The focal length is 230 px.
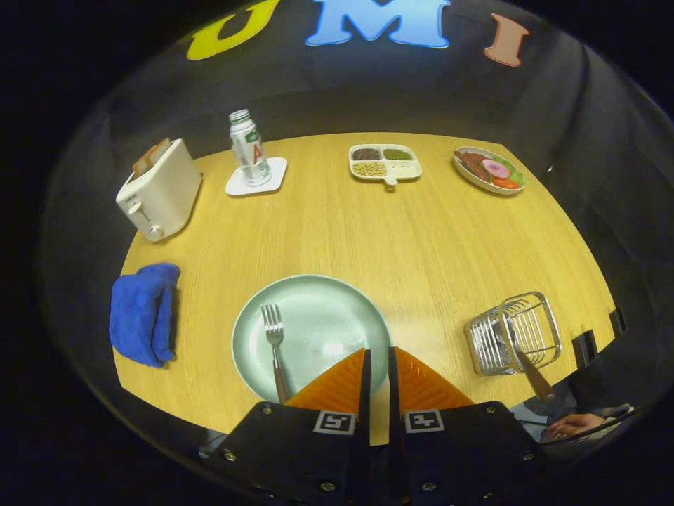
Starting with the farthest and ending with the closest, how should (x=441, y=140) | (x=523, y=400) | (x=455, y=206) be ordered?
(x=441, y=140) → (x=455, y=206) → (x=523, y=400)

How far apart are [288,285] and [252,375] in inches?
6.11

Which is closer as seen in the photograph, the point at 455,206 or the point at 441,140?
the point at 455,206

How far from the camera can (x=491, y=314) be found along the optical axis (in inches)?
9.32

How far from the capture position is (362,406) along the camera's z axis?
0.248 ft

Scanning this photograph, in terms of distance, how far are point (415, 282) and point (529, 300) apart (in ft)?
0.71

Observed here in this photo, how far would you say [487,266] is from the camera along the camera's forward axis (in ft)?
1.08

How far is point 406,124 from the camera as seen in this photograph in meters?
0.59

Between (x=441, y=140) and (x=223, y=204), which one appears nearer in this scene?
(x=223, y=204)

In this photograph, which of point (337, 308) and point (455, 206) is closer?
point (337, 308)

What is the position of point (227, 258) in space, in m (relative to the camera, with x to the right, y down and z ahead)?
(-0.192, 0.011, 0.360)

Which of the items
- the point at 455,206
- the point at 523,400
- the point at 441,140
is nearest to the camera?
the point at 523,400

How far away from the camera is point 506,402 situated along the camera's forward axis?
0.18 meters

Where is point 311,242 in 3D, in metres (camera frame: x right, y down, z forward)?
(-0.044, -0.020, 0.381)

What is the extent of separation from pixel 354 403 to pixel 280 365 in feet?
0.72

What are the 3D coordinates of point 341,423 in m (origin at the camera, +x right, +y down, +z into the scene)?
(-0.003, 0.070, 0.059)

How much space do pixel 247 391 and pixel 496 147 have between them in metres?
1.05

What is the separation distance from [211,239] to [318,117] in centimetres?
47.8

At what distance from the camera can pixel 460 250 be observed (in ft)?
1.16

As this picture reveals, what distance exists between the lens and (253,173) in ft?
1.37

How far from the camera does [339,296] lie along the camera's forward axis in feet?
1.00

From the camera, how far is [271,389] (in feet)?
0.77

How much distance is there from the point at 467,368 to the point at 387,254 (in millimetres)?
241
